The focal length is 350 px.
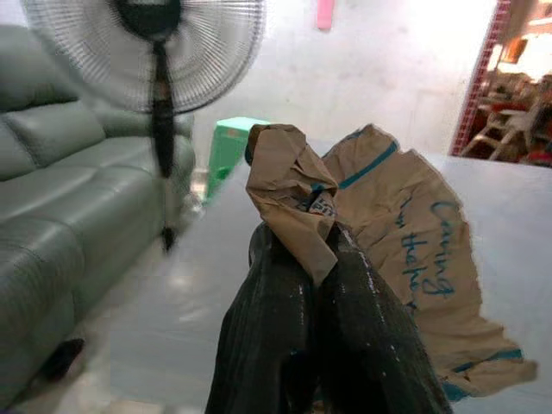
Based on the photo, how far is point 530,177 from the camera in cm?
88.3

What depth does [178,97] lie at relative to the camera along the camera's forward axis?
78.7 centimetres

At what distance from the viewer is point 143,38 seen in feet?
2.12

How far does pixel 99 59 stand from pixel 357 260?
75.2cm

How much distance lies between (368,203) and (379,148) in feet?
0.07

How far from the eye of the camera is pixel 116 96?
72.0 cm

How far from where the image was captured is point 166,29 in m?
0.66

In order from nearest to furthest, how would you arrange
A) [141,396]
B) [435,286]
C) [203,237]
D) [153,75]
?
[435,286] < [141,396] < [203,237] < [153,75]

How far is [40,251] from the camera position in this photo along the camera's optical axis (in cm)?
88.4

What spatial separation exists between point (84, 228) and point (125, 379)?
909 mm

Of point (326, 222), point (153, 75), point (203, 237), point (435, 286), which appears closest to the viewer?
point (326, 222)

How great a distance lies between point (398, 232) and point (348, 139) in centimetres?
4.0

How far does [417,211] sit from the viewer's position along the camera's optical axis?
11.9cm

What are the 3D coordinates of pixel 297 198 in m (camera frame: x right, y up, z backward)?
(0.005, 0.002, -0.087)

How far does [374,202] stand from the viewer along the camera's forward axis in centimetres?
12.0

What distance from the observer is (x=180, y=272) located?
0.36 meters

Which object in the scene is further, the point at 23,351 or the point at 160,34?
the point at 23,351

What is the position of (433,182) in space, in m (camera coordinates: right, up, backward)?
(0.055, 0.009, -0.123)

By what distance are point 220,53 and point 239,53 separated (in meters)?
0.04

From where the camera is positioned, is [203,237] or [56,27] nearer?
[203,237]

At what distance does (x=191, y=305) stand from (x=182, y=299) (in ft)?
0.04

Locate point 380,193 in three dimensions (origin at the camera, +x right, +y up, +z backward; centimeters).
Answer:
(3.6, 0.5, -12.2)

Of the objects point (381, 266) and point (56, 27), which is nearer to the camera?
point (381, 266)
